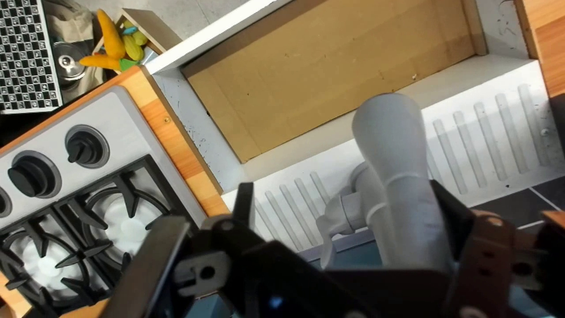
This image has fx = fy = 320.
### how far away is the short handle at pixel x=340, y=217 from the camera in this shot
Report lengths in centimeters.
28.8 cm.

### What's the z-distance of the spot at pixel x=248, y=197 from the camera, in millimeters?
Looks like 140 mm.

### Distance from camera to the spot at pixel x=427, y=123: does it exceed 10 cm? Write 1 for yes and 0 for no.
1

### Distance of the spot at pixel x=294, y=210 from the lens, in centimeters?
Looks like 35.8 cm.

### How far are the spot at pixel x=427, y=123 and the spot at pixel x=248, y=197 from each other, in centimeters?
Best guess: 22.7 cm.

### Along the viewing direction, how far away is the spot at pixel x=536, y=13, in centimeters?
Estimated at 25.7 cm.

